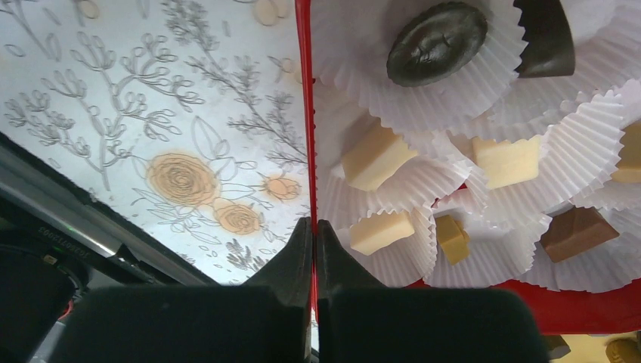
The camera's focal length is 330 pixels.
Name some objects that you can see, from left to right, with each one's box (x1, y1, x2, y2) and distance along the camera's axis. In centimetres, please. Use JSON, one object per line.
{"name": "white paper candy cup", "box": [311, 0, 527, 132], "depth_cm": 12.3}
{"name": "white paper candy cup", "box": [314, 83, 471, 229], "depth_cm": 15.1}
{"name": "white paper candy cup", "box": [336, 208, 437, 287], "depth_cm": 19.5}
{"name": "white chocolate", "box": [342, 124, 417, 191], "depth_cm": 14.5}
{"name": "white chocolate", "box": [349, 211, 414, 256], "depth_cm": 17.7}
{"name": "dark chocolate", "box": [387, 2, 488, 87], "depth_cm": 11.3}
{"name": "white paper candy cup", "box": [423, 190, 551, 288], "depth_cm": 20.0}
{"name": "white paper candy cup", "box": [466, 92, 623, 225], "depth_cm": 14.0}
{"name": "white chocolate", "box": [472, 136, 540, 189], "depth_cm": 14.6}
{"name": "white paper candy cup", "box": [489, 0, 641, 124], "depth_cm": 11.4}
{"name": "dark chocolate", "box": [514, 0, 575, 78], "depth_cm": 11.0}
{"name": "white paper candy cup", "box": [518, 209, 641, 293], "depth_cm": 19.5}
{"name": "brown chocolate", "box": [540, 207, 619, 262], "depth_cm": 18.5}

